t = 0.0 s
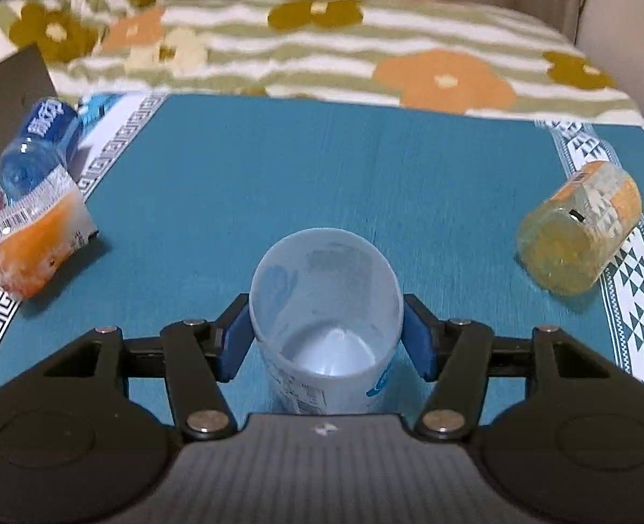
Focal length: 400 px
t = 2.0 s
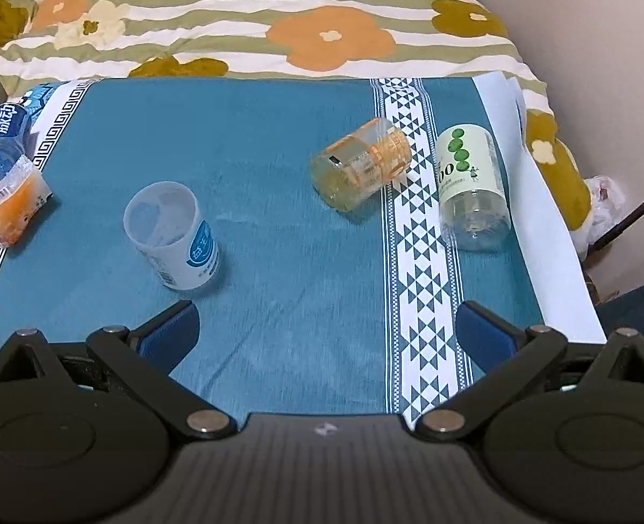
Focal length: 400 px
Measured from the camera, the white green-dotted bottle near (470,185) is 12.5 inches away.
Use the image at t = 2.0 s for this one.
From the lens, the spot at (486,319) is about 4.6 inches away.
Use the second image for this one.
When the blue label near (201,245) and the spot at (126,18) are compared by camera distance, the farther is the spot at (126,18).
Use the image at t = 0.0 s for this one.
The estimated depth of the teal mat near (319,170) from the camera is 11.6 inches.
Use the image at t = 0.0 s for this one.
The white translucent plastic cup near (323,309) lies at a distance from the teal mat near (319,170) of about 6.1 inches.
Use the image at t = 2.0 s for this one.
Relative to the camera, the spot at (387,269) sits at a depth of 13.6 inches.
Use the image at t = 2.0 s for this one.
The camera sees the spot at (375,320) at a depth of 12.7 inches.
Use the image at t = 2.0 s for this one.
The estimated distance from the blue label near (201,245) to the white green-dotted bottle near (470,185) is 8.7 inches.
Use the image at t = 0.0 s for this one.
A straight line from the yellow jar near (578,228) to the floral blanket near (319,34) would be 33.8 inches long.
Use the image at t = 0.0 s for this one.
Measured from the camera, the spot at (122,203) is 11.1 inches away.
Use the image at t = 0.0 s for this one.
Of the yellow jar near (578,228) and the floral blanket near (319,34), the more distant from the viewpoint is the floral blanket.
